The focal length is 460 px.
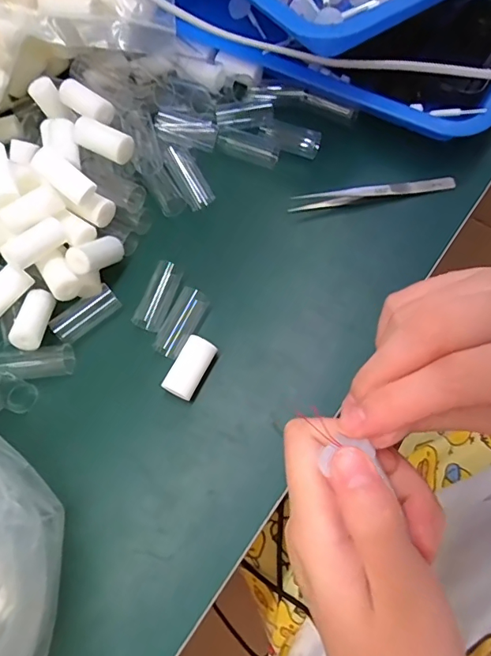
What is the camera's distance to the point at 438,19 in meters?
0.415

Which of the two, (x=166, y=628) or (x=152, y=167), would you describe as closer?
(x=166, y=628)

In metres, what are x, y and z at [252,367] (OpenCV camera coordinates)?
(0.005, 0.028, 0.325)

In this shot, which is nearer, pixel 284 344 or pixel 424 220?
pixel 284 344

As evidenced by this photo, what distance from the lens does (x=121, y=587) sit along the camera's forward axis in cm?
27.8

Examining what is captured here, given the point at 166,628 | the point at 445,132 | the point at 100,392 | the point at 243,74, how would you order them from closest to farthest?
the point at 166,628, the point at 100,392, the point at 445,132, the point at 243,74

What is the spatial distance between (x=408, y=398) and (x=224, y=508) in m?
0.171

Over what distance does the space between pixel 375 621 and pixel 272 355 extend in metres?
0.191

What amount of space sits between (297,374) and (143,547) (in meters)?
0.147

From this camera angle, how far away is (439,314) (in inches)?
6.25

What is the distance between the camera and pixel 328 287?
34.4 cm

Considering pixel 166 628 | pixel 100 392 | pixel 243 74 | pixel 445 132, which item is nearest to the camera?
pixel 166 628

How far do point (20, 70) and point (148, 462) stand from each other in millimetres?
344

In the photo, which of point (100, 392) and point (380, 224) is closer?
point (100, 392)

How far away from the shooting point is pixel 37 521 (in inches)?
10.29

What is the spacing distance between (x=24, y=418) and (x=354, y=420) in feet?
0.806

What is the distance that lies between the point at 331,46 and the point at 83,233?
222 mm

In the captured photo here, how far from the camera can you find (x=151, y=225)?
36.2 centimetres

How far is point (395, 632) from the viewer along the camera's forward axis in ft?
0.503

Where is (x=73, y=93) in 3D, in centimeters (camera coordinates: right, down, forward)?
(-12.9, -17.6, 35.0)

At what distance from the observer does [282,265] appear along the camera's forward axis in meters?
0.352

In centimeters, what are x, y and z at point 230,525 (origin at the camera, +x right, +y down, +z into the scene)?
(-1.0, 12.2, 28.7)

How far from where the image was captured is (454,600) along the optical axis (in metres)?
0.361
